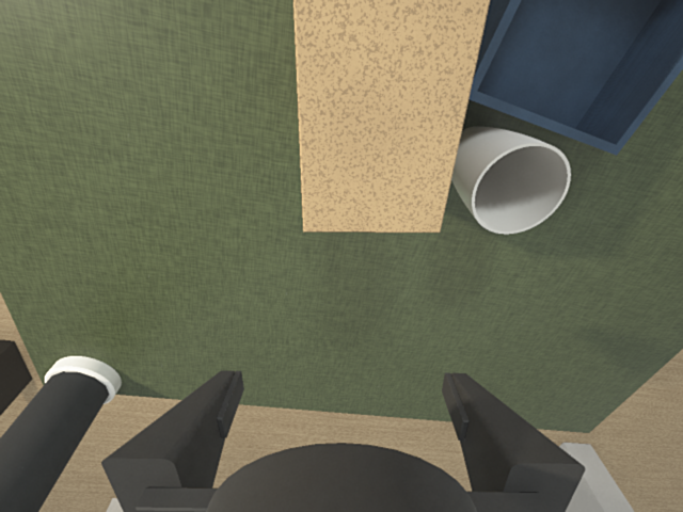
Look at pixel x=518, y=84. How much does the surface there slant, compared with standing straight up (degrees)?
90°
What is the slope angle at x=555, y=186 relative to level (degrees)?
89°
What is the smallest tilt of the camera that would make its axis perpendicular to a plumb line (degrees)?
57°
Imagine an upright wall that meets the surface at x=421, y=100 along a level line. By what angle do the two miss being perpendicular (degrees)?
0°
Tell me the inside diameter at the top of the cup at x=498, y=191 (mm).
66 millimeters
